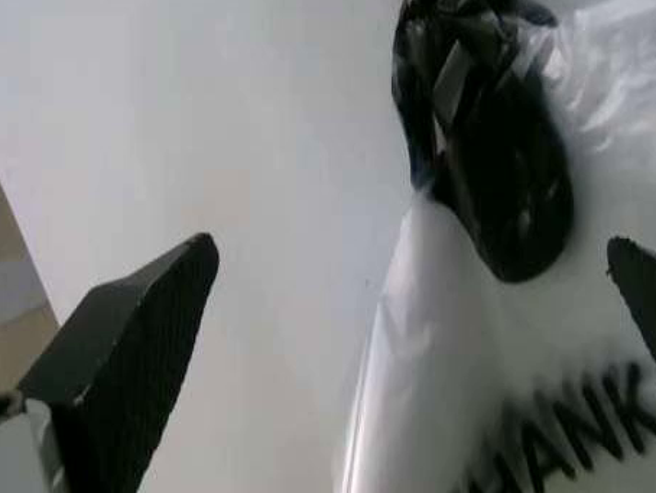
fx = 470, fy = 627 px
Input: How far is the spot at pixel (361, 171) to the knot at (489, 152)?
A: 7.3 in B: 4.2 in
Output: B
Input: What's the difference between how far the spot at pixel (266, 80) is and how far the knot at (489, 152) is from the camera?
A: 1.3 in B: 2.6 in C: 5.4 in D: 0.6 in
Output: C
Input: Please determine how far apart the spot at pixel (616, 49) and the spot at pixel (346, 88) are.
A: 6.4 in B: 10.2 in
Output: A
Input: Estimate how far from the lens the spot at pixel (389, 46) is.
A: 32.3 in B: 10.5 in C: 15.3 in D: 22.2 in
Output: B
Input: Which is farther away in this picture, the spot at pixel (523, 362) or the spot at pixel (616, 49)?
A: the spot at pixel (523, 362) B: the spot at pixel (616, 49)
Output: A
